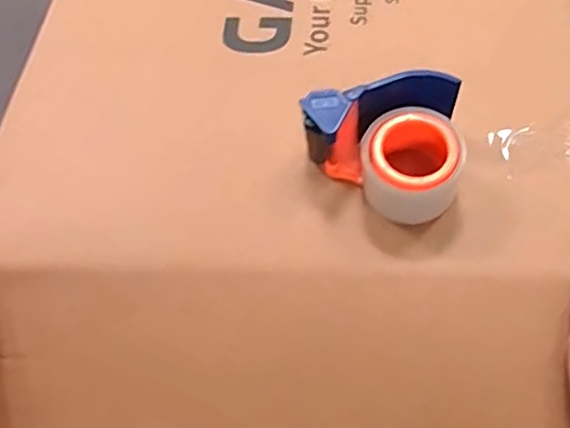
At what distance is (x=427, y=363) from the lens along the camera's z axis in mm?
443

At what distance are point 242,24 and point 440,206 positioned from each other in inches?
11.99

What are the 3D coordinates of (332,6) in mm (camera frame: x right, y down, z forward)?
(56, -232, 627)

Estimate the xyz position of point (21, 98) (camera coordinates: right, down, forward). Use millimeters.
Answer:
(-266, -119, 629)

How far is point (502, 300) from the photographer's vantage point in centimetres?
44.5

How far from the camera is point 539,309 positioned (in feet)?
1.43

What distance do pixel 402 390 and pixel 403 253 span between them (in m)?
0.11

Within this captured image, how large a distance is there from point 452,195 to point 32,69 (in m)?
0.46

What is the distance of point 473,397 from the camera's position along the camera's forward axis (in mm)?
427

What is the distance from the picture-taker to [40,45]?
657 mm

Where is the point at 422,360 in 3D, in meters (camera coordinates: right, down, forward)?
(0.113, 0.119, 0.444)

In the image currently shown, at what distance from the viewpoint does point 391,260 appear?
47.8cm

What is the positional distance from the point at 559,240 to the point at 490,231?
5.9 cm

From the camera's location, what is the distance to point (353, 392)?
45.2cm

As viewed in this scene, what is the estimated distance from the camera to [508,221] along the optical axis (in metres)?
0.48

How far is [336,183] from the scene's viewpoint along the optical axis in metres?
0.52

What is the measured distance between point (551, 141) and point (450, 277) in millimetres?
177

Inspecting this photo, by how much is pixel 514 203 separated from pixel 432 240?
8.6 centimetres
